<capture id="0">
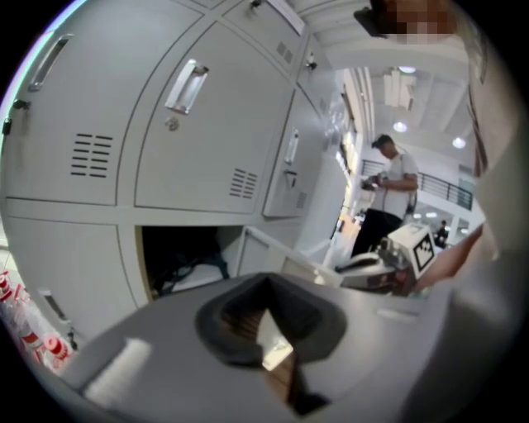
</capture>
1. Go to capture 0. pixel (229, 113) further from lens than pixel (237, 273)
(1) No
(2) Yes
(1) No
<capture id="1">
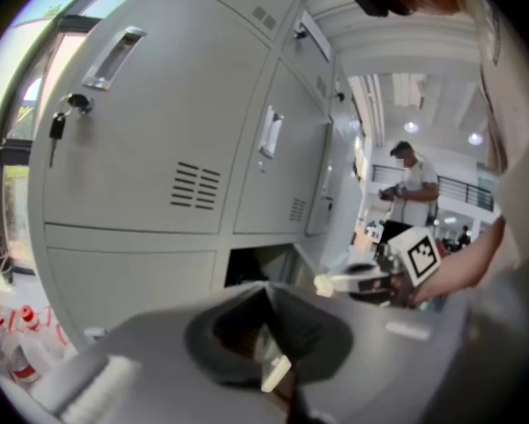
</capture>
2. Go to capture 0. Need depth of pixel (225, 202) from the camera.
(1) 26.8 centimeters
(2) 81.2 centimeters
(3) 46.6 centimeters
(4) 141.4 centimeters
(1) 26.8 centimeters
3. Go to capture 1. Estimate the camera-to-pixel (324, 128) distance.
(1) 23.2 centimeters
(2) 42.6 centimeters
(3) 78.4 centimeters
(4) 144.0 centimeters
(2) 42.6 centimeters
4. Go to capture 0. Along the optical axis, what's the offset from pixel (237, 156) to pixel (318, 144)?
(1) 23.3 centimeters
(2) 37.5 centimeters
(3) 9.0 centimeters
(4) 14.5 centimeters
(1) 23.3 centimeters
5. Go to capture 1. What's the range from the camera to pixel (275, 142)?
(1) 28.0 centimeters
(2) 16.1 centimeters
(1) 28.0 centimeters
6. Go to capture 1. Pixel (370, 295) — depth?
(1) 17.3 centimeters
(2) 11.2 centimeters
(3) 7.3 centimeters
(1) 17.3 centimeters
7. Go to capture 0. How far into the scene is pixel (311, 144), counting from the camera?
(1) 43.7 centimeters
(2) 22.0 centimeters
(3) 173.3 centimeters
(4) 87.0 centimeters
(1) 43.7 centimeters
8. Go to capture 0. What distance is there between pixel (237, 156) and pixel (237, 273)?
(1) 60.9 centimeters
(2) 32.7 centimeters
(2) 32.7 centimeters
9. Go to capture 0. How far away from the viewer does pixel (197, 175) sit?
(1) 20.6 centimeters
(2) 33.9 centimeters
(1) 20.6 centimeters
